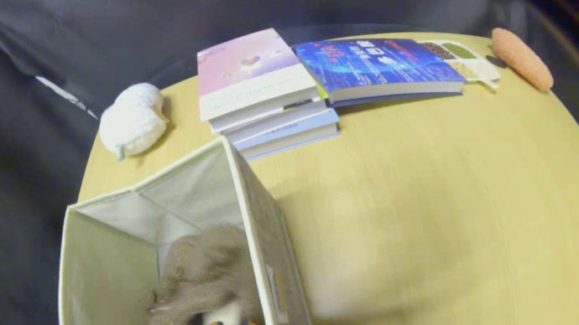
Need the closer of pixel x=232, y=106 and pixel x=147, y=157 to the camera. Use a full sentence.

Depth-wise, of pixel x=232, y=106 and pixel x=147, y=157, the nearer is pixel x=232, y=106.

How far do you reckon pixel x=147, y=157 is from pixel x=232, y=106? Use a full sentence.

The direct distance between pixel x=147, y=157 and pixel x=232, y=106 works out to 239mm.

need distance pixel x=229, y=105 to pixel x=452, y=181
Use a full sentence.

The estimated distance from pixel x=452, y=181 to pixel x=229, y=105 is 307mm.

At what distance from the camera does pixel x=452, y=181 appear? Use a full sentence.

The depth of pixel x=452, y=181 is 323mm.

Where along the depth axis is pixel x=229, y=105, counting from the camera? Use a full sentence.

The camera is separated from pixel x=229, y=105 by 338mm.

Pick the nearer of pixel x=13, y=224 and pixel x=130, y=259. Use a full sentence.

In the depth comparison of pixel x=13, y=224 and pixel x=130, y=259, the closer one is pixel x=130, y=259.

